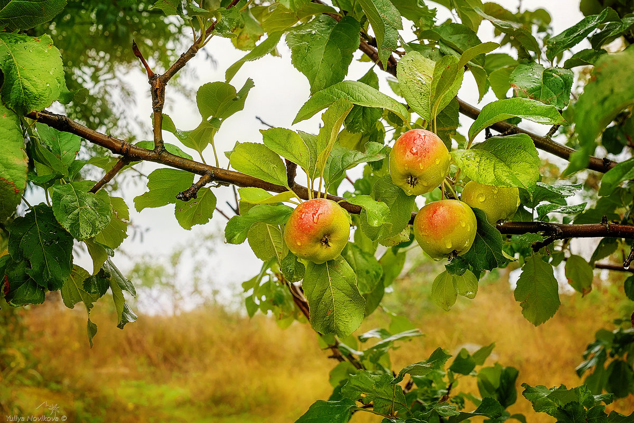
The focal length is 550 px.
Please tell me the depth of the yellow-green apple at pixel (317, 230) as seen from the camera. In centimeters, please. 45.7 centimetres
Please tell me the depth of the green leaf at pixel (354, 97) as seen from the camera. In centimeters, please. 48.2 centimetres
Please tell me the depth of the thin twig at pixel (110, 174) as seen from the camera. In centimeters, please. 49.4 centimetres
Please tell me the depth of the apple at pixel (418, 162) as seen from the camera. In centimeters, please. 45.9 centimetres
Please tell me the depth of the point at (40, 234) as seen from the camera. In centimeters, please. 52.9 centimetres
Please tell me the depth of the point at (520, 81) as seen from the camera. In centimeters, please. 61.6 centimetres
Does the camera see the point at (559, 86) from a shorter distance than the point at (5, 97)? no
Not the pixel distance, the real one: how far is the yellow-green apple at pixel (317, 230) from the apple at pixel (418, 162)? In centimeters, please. 10.2 centimetres
